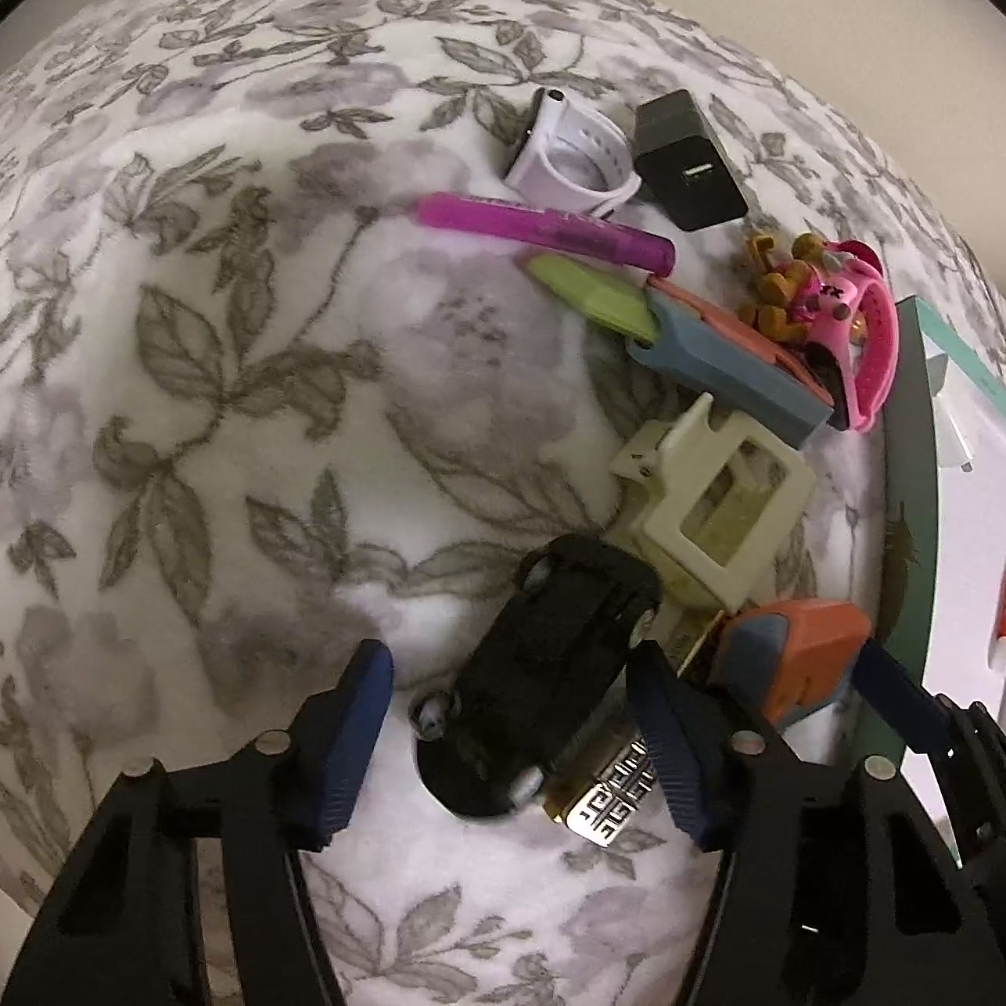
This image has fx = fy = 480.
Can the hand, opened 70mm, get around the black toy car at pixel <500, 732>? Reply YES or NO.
YES
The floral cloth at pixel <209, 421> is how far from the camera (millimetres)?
117mm
